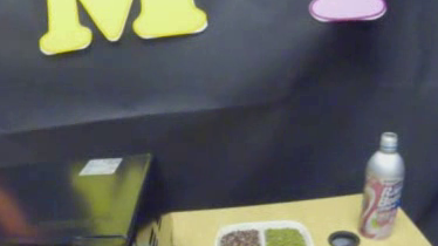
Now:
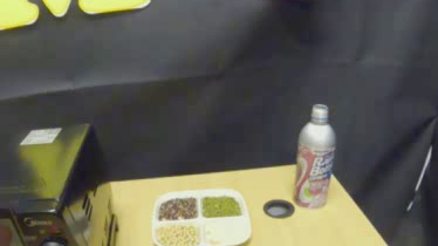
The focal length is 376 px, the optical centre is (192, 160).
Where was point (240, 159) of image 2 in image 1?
[304, 189]
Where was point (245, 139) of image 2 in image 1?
[308, 168]
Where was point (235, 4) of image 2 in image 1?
[294, 27]
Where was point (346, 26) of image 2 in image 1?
[405, 48]
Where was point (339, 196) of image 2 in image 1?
[405, 226]
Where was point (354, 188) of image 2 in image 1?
[416, 216]
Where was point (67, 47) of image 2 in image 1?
[123, 73]
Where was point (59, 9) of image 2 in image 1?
[113, 33]
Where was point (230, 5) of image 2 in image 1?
[288, 28]
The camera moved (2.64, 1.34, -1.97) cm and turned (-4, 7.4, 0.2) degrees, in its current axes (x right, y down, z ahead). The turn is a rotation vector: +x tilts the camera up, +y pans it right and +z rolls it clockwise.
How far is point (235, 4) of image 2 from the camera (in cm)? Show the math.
Same point in image 1: (294, 27)
Lens distortion: too large to triangulate
Estimated depth ≈ 68.0 cm
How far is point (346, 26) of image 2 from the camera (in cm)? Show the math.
Same point in image 1: (405, 48)
Lens distortion: too large to triangulate
Estimated depth ≈ 70.2 cm
